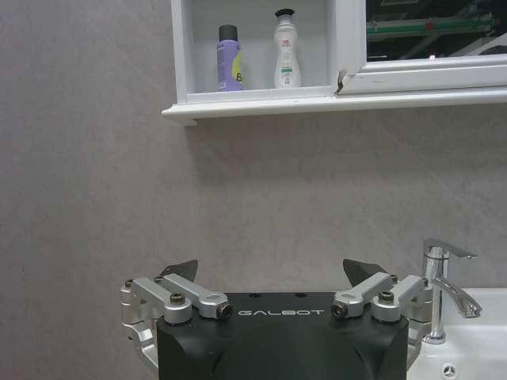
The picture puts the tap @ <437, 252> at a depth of 54.3 cm.
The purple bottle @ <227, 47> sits 55.4 cm from the camera.
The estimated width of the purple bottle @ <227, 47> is 4.0 cm.
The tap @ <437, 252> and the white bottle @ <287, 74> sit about 41.3 cm from each other.
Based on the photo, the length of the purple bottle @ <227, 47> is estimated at 11.7 cm.
